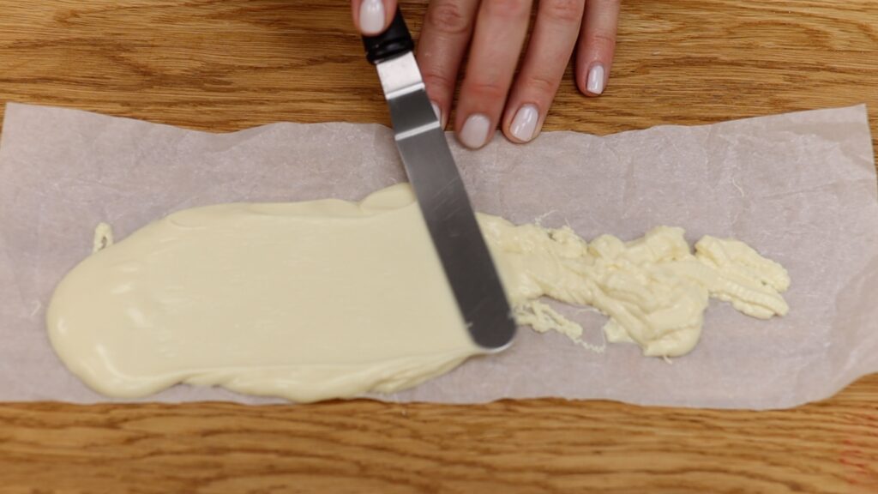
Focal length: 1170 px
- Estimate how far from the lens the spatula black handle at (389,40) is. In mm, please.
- The spatula black handle at (389,40) sits about 447 mm away.
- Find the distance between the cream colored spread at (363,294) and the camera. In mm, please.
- Around 435 mm.
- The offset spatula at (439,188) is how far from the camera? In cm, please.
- 44.5 cm, roughly.
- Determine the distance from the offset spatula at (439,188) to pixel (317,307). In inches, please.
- 2.5 in
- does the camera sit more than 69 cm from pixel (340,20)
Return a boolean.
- False
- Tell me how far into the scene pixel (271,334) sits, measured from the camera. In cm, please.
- Close to 42.6 cm.
